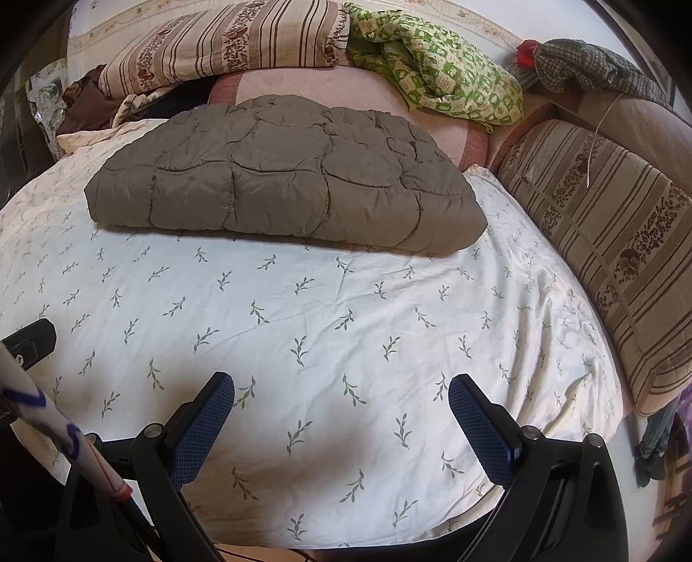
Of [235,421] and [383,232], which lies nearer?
[235,421]

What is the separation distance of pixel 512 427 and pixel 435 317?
0.212 metres

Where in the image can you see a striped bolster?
(606, 241)

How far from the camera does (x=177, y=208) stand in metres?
0.243

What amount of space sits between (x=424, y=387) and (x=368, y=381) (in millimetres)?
52

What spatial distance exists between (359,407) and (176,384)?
0.482 feet

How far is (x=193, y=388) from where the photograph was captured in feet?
0.574

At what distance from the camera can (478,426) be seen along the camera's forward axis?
0.264ft

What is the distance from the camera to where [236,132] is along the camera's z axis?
256mm

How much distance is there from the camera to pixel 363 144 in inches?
12.54

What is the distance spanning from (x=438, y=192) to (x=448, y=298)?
127 mm

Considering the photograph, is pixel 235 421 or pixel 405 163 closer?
pixel 235 421

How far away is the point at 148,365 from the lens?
17.5 centimetres

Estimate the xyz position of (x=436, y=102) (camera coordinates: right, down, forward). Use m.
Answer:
(0.233, -0.487, 0.495)

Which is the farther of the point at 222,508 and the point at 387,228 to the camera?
the point at 387,228

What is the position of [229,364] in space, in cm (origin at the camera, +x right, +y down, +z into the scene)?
(-9.0, 5.2, 19.5)

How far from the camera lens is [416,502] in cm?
15.6

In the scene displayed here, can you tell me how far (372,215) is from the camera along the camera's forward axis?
27.2cm
